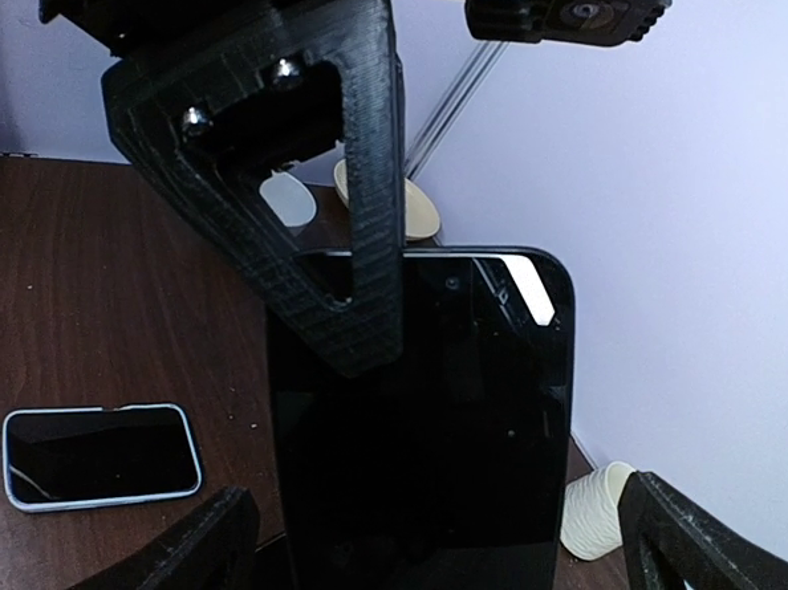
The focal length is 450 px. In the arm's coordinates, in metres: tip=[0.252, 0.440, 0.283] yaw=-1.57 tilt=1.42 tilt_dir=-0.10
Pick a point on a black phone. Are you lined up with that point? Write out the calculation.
Black phone: at (69, 458)
Going straight down, the gripper lands at: (420, 522)
Error right in the image ≈ -0.150 m
Error up in the image ≈ 0.069 m
Image right, in the arm's axes = (cos(yaw), sin(yaw)) = (cos(-1.57), sin(-1.57)) = (0.001, -1.000)
Image up, in the arm's axes = (-sin(yaw), cos(yaw)) = (1.000, 0.001)
Move = error right × image right + error up × image up = -0.150 × (0.001, -1.000) + 0.069 × (1.000, 0.001) = (0.069, 0.150) m
Target = tip + move = (0.252, 0.440) + (0.069, 0.150) = (0.321, 0.590) m
Distance to move = √(0.069² + 0.150²) = 0.165 m
Lined up (within 0.02 m)? 0.165 ≥ 0.02, so no
